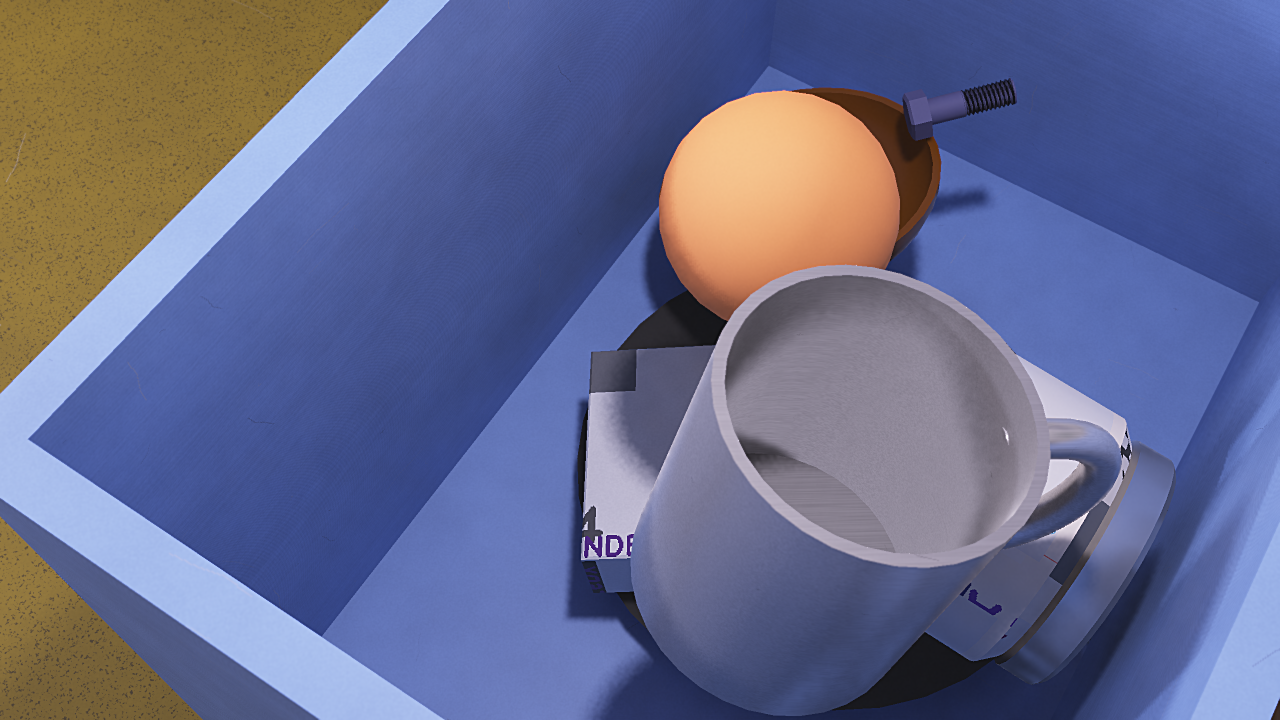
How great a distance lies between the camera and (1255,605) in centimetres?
28.3

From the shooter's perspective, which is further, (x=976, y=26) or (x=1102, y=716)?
(x=976, y=26)

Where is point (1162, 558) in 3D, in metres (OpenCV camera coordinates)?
(0.164, 0.062, 0.437)

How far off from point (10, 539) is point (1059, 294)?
0.424 metres

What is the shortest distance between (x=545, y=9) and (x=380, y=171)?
0.078 meters

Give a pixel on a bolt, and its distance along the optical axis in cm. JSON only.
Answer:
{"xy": [953, 105], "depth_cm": 50.5}

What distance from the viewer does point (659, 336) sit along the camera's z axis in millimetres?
549

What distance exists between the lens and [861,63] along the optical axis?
60.1 centimetres

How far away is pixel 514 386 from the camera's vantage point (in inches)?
21.70

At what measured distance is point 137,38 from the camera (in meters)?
0.647

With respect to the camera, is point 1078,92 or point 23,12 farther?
point 23,12

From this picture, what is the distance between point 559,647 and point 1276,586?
0.275 metres

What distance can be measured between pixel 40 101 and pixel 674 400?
339mm

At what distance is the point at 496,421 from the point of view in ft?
1.793

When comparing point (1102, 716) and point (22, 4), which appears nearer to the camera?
point (1102, 716)

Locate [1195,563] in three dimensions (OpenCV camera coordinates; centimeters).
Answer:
(14.7, 5.4, 36.9)

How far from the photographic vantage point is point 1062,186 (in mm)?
589

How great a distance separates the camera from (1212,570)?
0.339 meters
